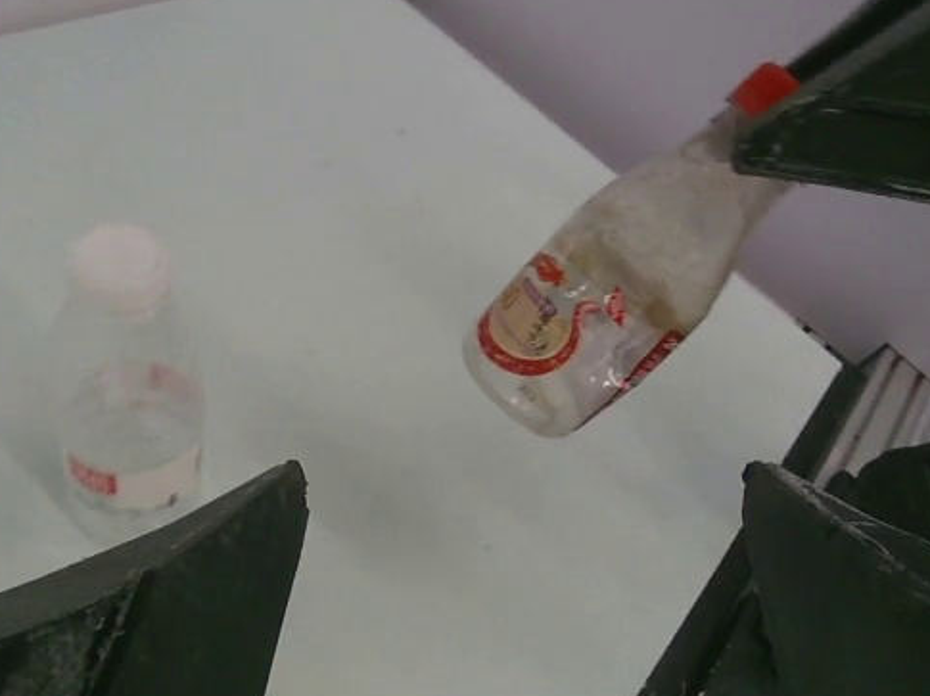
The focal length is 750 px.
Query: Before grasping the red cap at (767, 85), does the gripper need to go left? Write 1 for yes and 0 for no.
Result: 0
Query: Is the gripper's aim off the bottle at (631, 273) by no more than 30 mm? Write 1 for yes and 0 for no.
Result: 0
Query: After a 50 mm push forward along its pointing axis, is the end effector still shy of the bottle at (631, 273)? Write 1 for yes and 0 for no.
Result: 1
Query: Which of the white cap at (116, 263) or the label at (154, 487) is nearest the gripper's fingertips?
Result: The white cap
